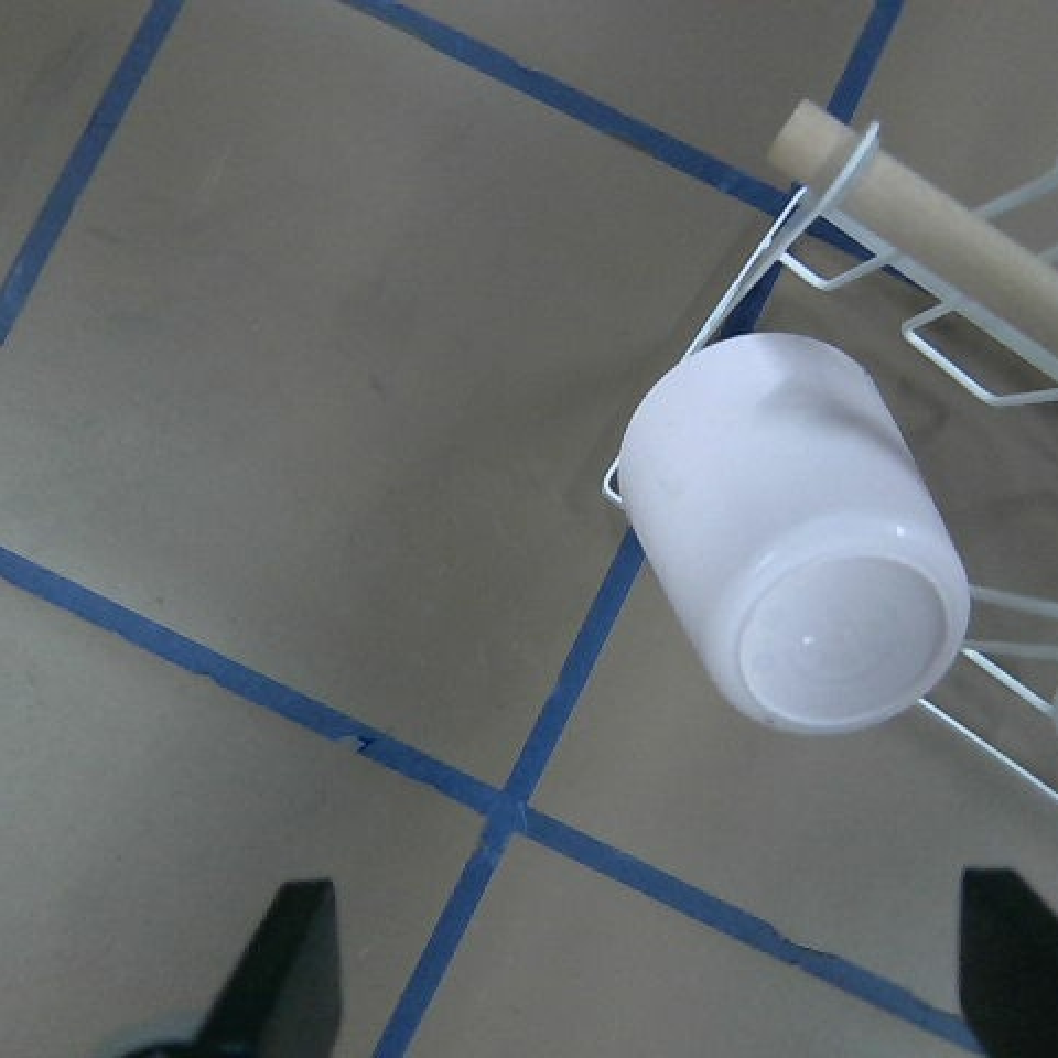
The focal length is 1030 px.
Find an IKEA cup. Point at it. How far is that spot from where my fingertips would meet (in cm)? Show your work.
Where the fingertips would meet: pixel (641, 898), depth ≈ 16.0 cm
IKEA cup: pixel (790, 527), depth ≈ 21.2 cm
Forward = object depth - fingertip depth = 21.2 - 16.0 = 5.2 cm
Right of the fingertips ≈ 3.4 cm
Down from the fingertips ≈ -5.8 cm
Total distance = √(forward² + right² + down²) = √(5.2² + 3.4² + (-5.8)²) = 8.5 cm
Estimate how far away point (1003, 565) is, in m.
0.37
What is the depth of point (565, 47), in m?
0.38
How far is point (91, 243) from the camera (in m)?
0.37
